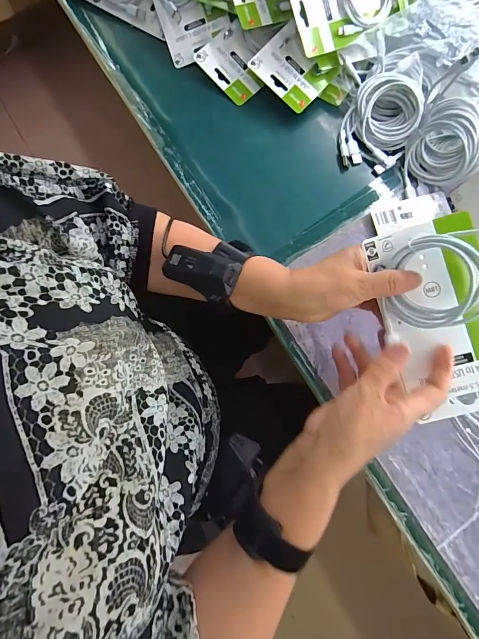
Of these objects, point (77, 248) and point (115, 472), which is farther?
point (77, 248)

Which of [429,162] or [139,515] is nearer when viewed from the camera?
[139,515]

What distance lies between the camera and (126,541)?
0.22 meters

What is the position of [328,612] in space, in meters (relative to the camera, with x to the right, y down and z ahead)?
(0.415, 1.305, 1.803)

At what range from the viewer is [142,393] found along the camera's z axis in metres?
0.29

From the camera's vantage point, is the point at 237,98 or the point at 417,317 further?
the point at 237,98

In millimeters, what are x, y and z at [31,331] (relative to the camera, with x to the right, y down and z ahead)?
(-120, 5, 214)

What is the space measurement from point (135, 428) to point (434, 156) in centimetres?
48.2

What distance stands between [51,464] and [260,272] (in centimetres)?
21.4

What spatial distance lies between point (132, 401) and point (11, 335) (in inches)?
4.01

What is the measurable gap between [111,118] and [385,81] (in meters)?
1.48

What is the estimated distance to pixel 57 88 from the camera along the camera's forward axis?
4.665 ft

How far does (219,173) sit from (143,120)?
0.456ft

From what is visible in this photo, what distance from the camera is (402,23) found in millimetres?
397

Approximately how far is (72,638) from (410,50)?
2.154 ft

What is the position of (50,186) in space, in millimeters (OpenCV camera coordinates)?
(-164, -118, 303)

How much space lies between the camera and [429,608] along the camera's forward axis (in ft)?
5.23

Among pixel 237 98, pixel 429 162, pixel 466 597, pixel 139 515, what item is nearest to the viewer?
pixel 139 515

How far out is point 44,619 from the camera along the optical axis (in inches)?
7.29

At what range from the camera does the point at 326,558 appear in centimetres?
198.0

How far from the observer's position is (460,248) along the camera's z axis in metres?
0.28

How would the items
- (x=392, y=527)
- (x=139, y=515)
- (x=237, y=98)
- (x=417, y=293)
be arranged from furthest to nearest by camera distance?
(x=392, y=527)
(x=237, y=98)
(x=417, y=293)
(x=139, y=515)

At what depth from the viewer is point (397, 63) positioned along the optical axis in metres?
0.44
